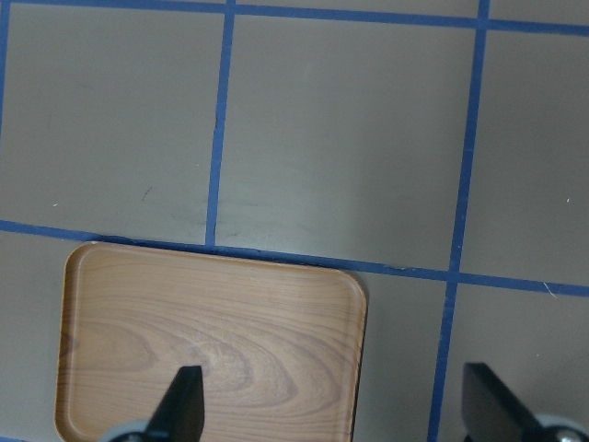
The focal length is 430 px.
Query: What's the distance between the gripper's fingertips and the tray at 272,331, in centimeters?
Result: 28.3 cm.
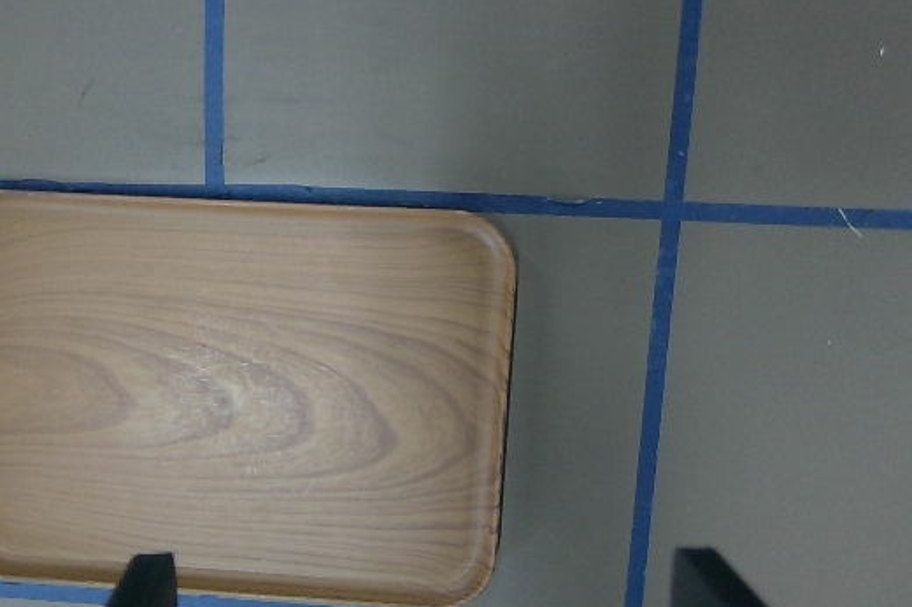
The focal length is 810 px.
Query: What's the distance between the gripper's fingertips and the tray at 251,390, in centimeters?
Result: 30.5 cm.
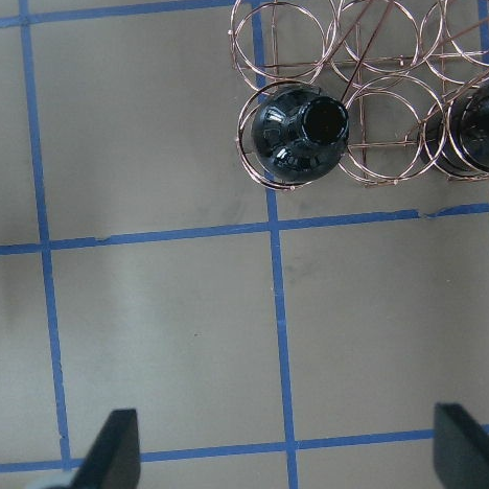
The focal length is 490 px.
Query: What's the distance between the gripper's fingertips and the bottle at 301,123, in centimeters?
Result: 15.6 cm.
